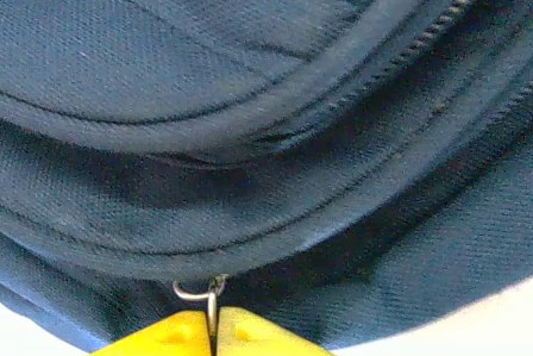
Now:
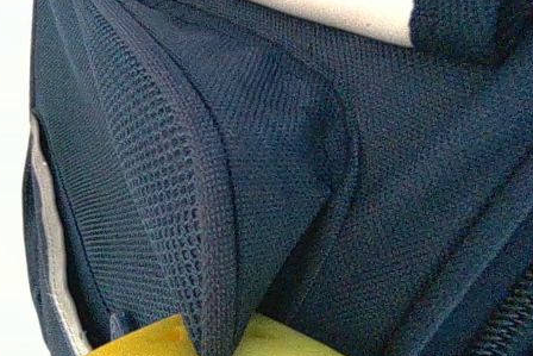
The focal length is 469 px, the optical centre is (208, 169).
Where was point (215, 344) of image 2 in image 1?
on the gripper
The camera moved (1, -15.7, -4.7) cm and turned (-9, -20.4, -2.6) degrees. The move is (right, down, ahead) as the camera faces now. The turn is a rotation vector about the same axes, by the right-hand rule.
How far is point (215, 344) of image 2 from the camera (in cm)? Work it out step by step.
Match in image 1: it moves with the camera, so can't triangulate
Depth by eye ≈ 7.4 cm
